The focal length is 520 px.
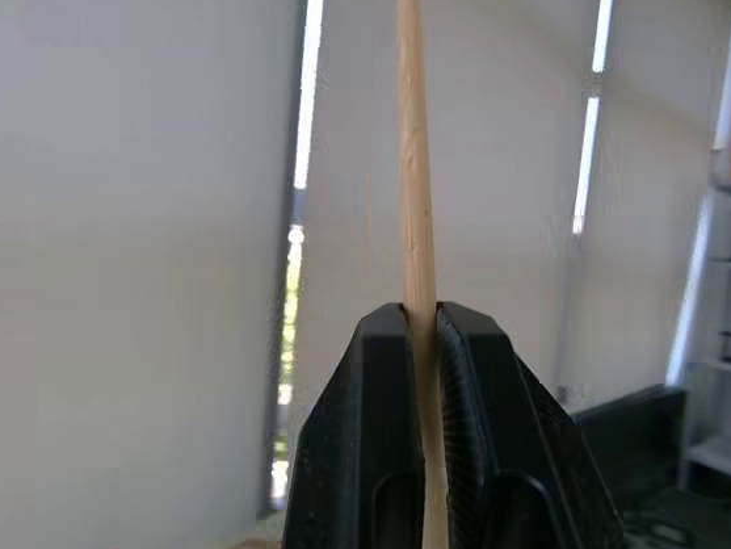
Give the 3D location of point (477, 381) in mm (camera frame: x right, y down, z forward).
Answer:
(15, 14, 69)

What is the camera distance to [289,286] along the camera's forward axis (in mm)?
947

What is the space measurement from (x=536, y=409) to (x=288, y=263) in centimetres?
88.5

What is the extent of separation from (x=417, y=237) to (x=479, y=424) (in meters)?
0.045

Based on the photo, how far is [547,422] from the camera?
0.066m

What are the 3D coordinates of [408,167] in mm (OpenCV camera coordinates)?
(8, -21, 102)

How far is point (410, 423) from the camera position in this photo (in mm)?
63

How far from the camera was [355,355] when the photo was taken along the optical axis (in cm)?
7.8

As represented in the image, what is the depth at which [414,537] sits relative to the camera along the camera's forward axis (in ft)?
0.200

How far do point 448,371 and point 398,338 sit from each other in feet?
0.035

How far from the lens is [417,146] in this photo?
0.103 meters

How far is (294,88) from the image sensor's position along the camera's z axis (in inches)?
35.19

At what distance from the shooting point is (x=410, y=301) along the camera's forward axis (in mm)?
97

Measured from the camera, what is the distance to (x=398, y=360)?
7.3cm

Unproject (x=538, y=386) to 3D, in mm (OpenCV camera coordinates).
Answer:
(24, 16, 72)
